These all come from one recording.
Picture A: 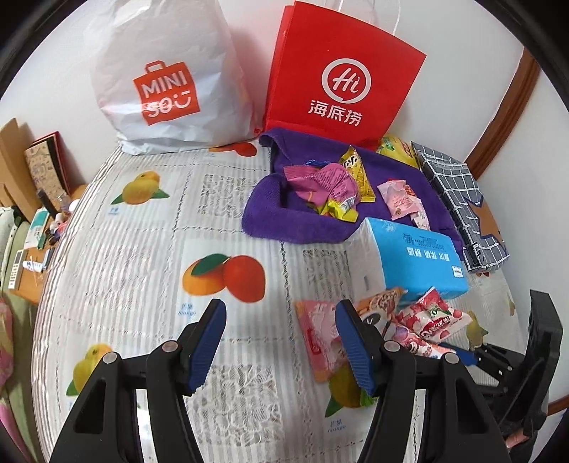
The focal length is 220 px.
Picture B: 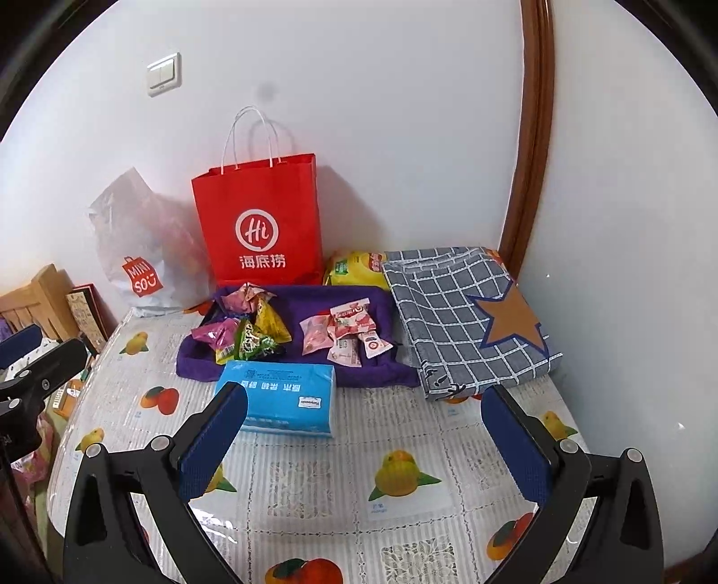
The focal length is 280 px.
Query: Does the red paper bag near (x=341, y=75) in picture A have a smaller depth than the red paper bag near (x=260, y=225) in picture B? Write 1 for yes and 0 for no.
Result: 1
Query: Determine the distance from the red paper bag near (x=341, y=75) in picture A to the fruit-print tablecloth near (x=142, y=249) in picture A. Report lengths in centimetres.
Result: 37.0 centimeters
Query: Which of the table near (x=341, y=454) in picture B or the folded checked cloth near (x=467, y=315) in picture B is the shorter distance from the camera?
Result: the table
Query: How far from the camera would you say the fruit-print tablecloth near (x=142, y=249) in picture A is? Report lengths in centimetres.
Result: 20.4 centimeters
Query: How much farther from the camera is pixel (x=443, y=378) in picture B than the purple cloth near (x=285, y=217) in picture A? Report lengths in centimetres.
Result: 13.1 centimeters
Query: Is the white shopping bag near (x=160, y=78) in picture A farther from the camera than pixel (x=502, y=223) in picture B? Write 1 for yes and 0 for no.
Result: 0
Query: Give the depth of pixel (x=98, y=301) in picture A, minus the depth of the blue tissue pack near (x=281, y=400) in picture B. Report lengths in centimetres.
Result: -14.3 centimeters
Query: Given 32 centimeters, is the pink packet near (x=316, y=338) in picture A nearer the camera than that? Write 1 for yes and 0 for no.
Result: 1
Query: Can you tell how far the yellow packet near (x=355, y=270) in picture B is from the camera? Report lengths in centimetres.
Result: 56.1 centimeters
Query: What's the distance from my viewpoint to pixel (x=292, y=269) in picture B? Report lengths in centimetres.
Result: 51.3 centimeters
